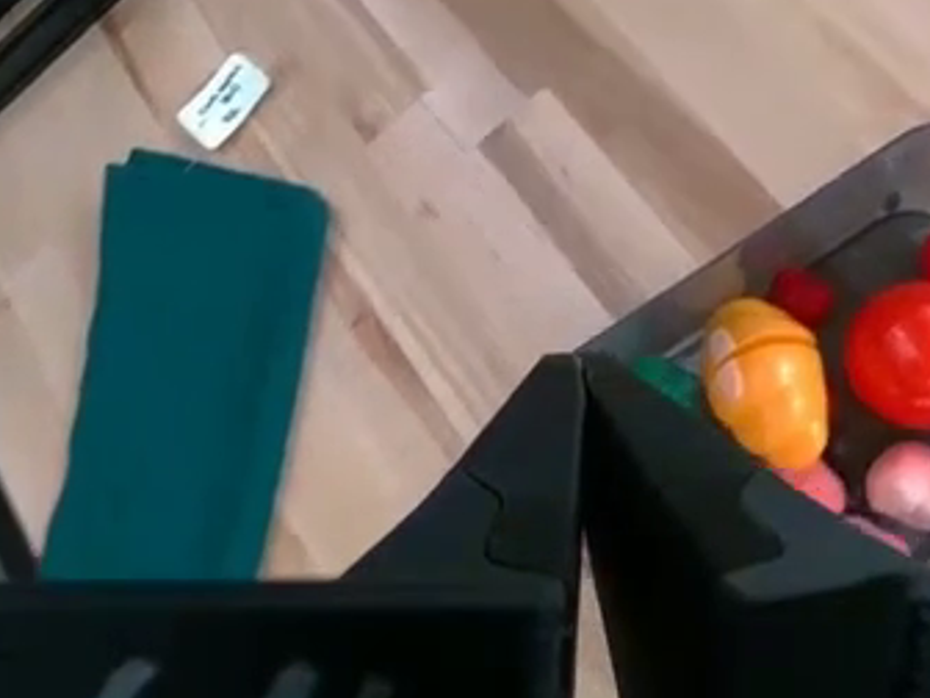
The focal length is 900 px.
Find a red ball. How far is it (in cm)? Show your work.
Pixel: (923, 353)
Endpoints: (923, 281), (923, 430)
Span in the image = 430 - 281 = 149 px
Physical span: about 5.4 cm
Depth = focal length * physical span / span in the image = 900 * 5.4 / 149 = 32.6 cm
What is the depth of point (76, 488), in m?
0.455
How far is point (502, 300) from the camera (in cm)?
41.9
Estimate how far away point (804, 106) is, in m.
0.396
